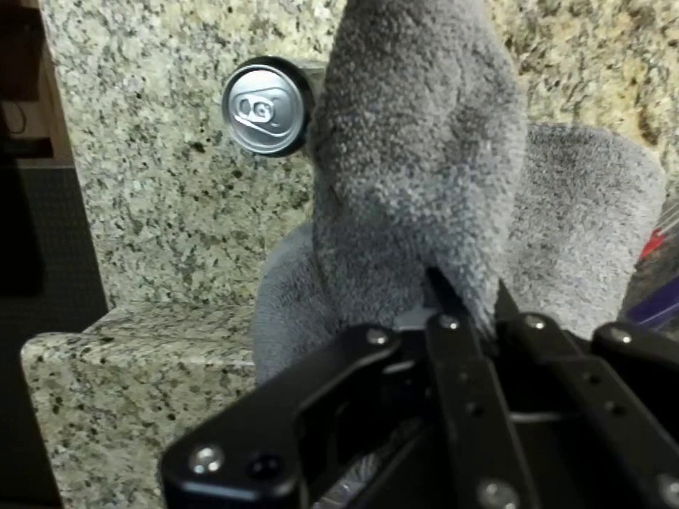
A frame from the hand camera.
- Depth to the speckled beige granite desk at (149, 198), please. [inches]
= 20.1
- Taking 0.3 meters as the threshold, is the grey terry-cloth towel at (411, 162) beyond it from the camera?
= no
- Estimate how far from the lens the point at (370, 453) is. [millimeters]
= 123
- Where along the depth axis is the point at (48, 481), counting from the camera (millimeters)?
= 1990
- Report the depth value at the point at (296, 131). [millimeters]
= 334
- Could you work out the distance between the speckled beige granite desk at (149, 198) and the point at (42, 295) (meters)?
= 1.420
